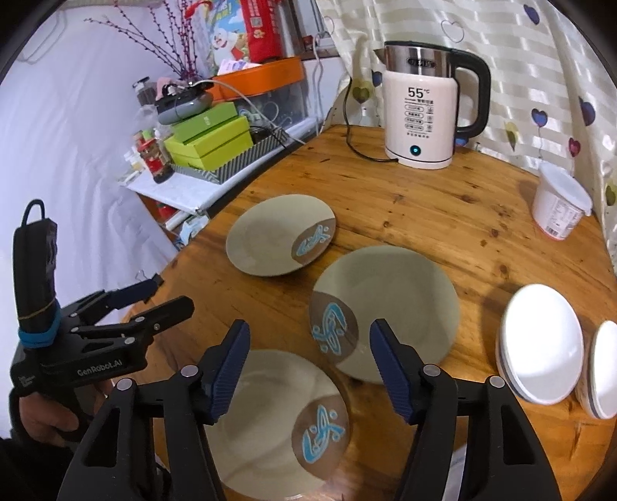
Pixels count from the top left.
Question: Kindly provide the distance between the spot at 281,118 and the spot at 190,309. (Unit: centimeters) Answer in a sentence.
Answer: The segment joining the spot at 281,118 and the spot at 190,309 has a length of 62.3 cm.

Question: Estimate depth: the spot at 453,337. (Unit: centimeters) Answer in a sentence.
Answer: Relative to the camera, the spot at 453,337 sits at a depth of 17.9 cm.

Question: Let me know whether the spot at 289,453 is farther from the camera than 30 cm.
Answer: no

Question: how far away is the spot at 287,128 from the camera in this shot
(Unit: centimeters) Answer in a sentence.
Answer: The spot at 287,128 is at a depth of 61.8 cm.

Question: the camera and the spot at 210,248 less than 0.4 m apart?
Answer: yes

